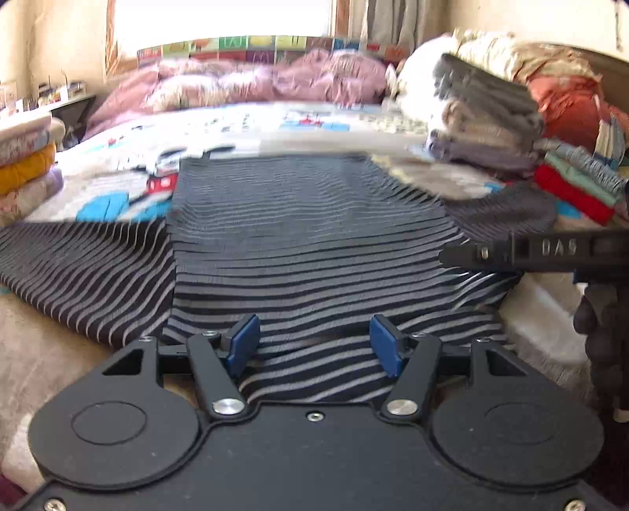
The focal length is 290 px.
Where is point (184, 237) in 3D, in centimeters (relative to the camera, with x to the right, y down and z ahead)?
(-10.9, -1.3, 22.4)

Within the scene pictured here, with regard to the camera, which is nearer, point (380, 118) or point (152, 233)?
point (152, 233)

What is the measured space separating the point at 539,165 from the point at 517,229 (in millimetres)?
338

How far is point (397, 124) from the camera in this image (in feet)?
2.809

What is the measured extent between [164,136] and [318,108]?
652 mm

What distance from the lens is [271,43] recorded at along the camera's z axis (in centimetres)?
138.9

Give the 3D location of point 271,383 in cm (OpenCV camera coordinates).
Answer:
(-2.2, 6.5, 13.5)

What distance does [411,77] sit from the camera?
107.4 centimetres

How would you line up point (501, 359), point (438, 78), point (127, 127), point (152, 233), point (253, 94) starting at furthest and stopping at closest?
point (253, 94), point (127, 127), point (438, 78), point (152, 233), point (501, 359)

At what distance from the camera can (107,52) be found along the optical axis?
1.150 m

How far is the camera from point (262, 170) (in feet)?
1.252

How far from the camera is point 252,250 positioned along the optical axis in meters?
0.225

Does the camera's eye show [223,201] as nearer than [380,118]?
Yes

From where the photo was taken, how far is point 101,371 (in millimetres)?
62

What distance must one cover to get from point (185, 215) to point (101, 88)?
1.905 m

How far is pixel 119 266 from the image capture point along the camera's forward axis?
19.3 cm

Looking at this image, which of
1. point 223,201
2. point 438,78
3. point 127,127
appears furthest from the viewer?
point 127,127

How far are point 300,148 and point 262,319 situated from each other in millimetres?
405

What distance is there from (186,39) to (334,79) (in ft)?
3.172

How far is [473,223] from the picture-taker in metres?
0.285

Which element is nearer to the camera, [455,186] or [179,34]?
[455,186]

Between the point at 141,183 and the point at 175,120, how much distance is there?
71.6cm

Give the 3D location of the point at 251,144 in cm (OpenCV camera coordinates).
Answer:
(-12.4, -20.7, 52.5)
